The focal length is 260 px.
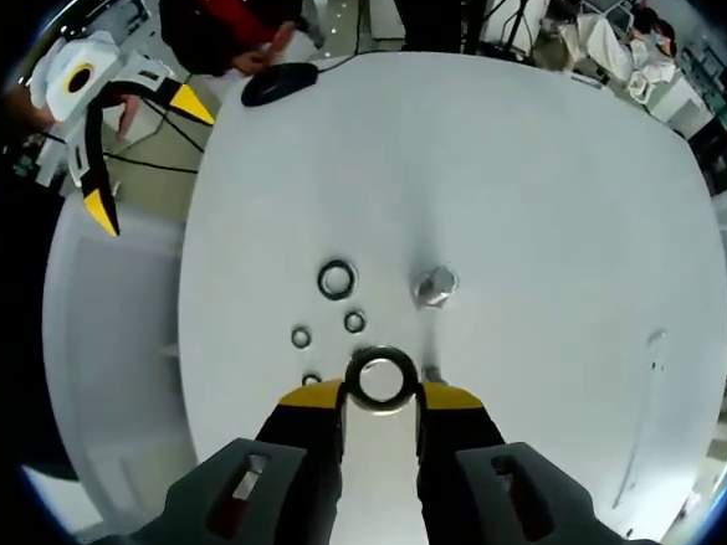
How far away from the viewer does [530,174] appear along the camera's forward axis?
0.757ft

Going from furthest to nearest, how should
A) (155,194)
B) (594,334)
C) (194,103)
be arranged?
1. (155,194)
2. (594,334)
3. (194,103)

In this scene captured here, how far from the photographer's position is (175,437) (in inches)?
8.31

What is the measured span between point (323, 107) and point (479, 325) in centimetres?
29.3

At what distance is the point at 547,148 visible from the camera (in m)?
0.235

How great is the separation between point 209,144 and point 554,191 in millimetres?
433

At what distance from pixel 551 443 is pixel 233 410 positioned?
1.070 feet

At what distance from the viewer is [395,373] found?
0.209 meters

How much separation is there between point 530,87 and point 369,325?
0.395 meters

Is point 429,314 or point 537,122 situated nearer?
point 429,314

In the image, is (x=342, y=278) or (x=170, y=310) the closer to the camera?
(x=342, y=278)

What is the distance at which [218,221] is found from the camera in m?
0.255

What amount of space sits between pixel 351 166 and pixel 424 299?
14.8 centimetres

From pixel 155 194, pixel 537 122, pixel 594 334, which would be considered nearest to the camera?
pixel 594 334

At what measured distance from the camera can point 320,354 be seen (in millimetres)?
218

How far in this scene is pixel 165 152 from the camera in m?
1.312

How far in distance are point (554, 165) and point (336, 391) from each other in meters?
0.319

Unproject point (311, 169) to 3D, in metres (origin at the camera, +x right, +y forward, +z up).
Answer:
(-0.054, 0.254, 0.106)

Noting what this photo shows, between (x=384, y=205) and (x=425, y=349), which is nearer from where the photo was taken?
(x=425, y=349)

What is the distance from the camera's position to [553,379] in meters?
0.190

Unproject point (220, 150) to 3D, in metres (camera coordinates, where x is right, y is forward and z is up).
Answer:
(-0.185, 0.277, 0.155)

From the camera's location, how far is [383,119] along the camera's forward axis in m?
0.258

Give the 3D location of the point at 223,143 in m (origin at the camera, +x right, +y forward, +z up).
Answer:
(-0.185, 0.280, 0.167)
